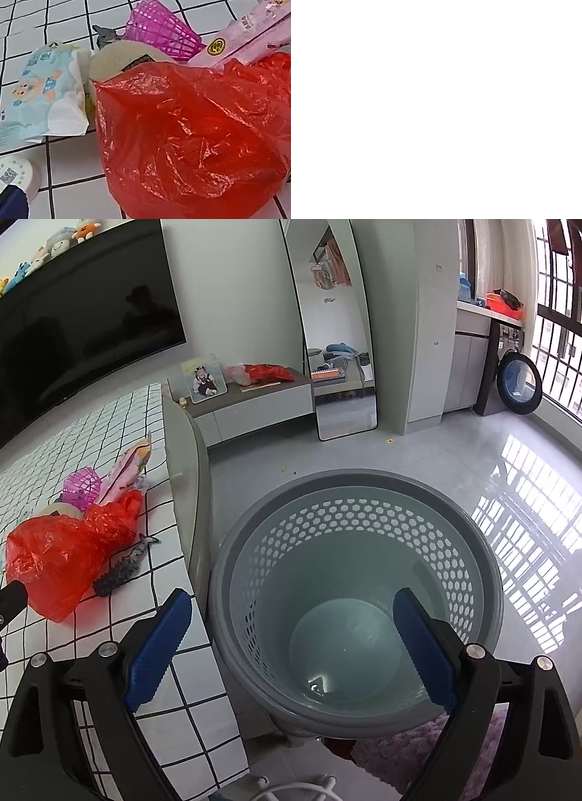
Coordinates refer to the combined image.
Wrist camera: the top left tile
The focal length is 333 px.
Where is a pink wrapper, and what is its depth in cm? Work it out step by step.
Location: (264, 31)
Endpoints: (244, 14), (270, 51)
Span in the image = √((270 − 244)² + (51 − 14)²) = 45 px
True span ≈ 3.3 cm
Distance = focal length × true span ÷ span in the image = 333 × 3.3 ÷ 45 = 24.4 cm
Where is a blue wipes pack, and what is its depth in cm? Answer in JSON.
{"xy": [45, 96], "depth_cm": 19.2}
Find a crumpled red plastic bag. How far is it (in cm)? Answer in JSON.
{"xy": [199, 151], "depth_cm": 13.9}
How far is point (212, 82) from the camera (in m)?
0.15
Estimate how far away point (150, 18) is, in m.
0.26
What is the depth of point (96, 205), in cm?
20.2
